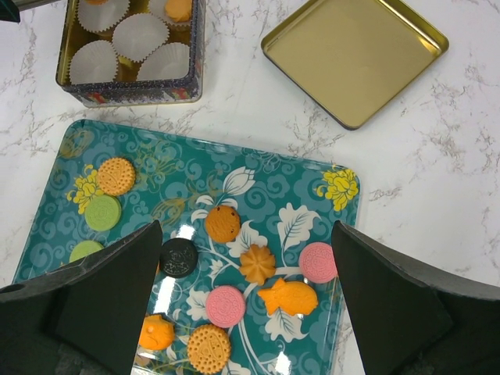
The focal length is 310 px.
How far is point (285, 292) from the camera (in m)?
0.323
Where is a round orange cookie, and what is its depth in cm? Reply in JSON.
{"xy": [223, 219], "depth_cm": 35.5}
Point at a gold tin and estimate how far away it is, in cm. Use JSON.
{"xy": [351, 52], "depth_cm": 39.5}
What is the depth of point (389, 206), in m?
0.352
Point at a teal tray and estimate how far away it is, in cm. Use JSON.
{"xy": [289, 201], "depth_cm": 36.0}
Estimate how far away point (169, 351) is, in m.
0.338
